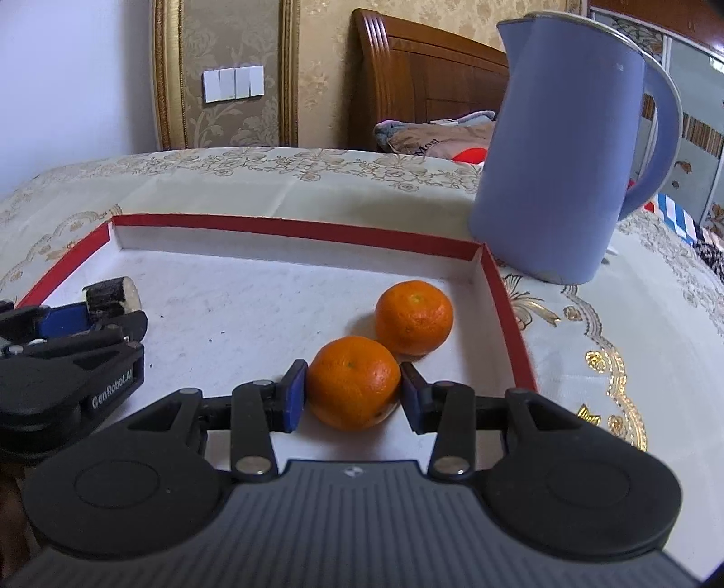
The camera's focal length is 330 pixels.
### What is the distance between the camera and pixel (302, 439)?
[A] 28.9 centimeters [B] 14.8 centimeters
B

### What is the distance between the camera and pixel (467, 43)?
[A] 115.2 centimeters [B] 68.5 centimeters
A

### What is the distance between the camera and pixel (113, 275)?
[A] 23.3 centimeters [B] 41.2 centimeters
A

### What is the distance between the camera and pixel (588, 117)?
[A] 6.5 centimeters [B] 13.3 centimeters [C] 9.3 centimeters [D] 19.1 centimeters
D

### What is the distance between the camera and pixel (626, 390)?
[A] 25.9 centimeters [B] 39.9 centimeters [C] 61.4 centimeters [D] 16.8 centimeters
D

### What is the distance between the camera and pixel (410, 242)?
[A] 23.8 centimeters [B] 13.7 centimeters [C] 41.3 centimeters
A

